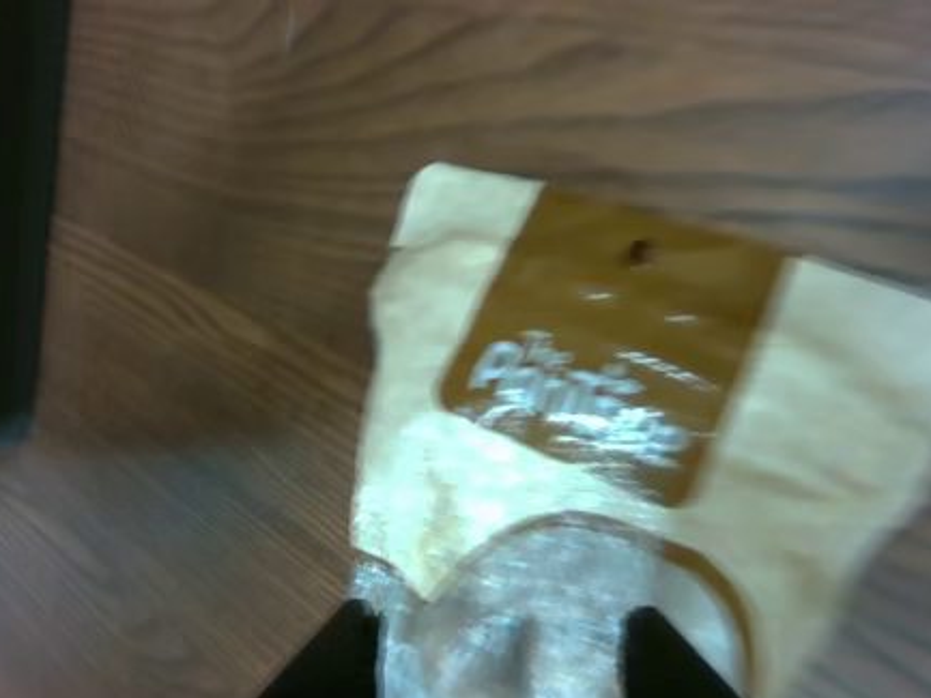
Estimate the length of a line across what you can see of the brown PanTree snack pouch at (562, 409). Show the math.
Physical size ≈ 13.7 cm
Edge pixels: (379, 348), (901, 523)
Apparent size = √((901 - 379)² + (523 - 348)²) = 551 px
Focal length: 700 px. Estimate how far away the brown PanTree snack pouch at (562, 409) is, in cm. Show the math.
Depth = focal length · physical size / apparent size = 700 · 13.7 / 551 = 17.4 cm
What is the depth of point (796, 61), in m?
0.167
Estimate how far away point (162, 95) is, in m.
0.303
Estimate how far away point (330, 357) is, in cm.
25.7
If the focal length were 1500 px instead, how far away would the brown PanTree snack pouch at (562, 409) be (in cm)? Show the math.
Depth = focal length · physical size / apparent size = 1500 · 13.7 / 551 = 37.3 cm
